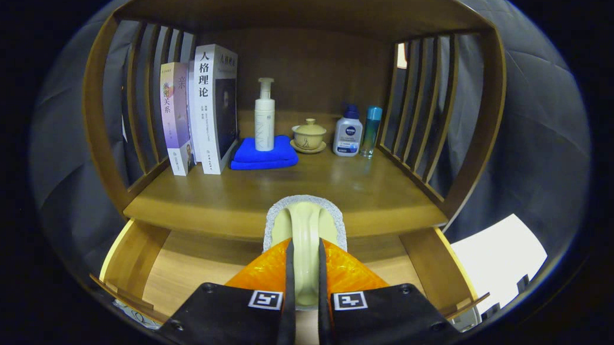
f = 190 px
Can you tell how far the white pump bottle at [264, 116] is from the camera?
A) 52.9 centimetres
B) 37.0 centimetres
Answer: B) 37.0 centimetres
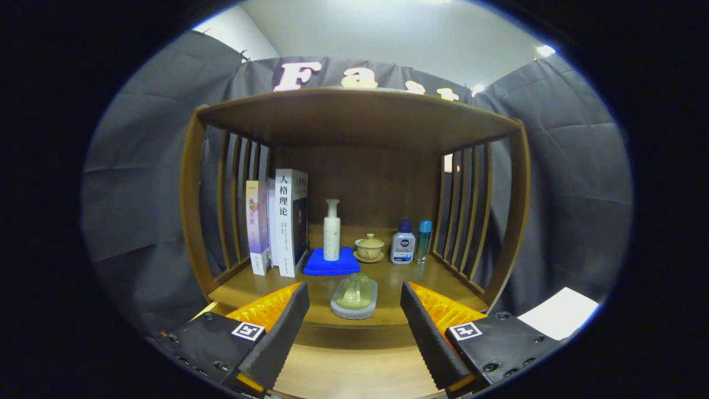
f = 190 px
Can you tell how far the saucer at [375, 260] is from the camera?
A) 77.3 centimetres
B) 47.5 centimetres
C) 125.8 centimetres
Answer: B) 47.5 centimetres
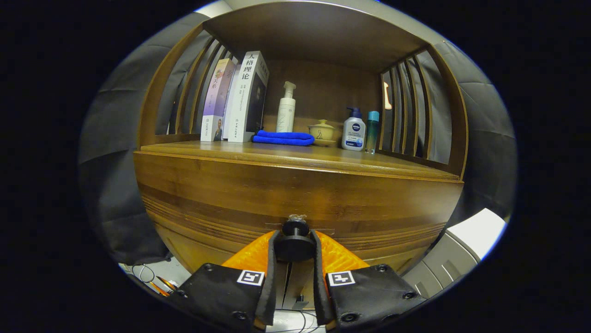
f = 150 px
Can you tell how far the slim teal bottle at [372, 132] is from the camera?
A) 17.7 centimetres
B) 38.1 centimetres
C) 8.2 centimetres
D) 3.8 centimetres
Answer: B) 38.1 centimetres
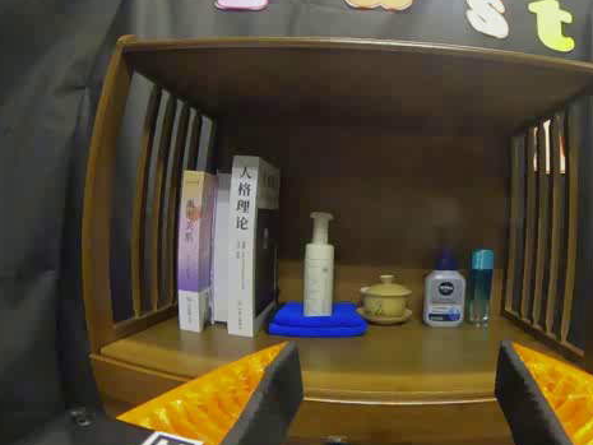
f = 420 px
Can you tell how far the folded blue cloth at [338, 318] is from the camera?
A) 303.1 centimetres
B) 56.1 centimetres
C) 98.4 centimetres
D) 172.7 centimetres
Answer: B) 56.1 centimetres
